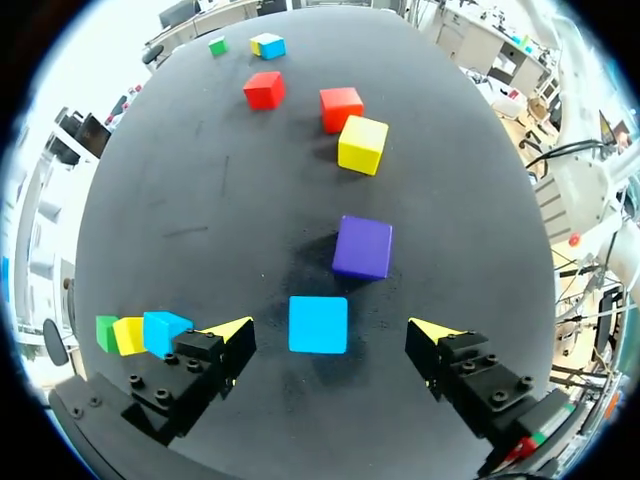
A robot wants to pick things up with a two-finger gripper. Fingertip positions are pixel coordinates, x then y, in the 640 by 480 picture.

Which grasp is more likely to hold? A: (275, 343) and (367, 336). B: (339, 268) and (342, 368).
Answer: A

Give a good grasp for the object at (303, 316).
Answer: [[280, 318], [361, 320]]

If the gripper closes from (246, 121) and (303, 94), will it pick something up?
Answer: No

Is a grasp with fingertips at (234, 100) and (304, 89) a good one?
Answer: Yes

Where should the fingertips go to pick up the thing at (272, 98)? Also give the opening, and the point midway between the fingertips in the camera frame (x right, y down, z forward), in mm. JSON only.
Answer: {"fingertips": [[239, 109], [293, 85]], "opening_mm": 63, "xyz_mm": [-66, -156, 174]}

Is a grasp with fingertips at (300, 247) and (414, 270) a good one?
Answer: Yes

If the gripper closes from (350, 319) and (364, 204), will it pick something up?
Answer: No

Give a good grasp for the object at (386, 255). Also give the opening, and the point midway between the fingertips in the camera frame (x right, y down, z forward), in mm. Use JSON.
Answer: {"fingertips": [[318, 247], [398, 261]], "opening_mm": 53, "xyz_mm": [19, 7, 133]}

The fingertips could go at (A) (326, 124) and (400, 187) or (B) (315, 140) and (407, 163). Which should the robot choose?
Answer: B

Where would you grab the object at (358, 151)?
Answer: [[329, 143], [393, 161]]

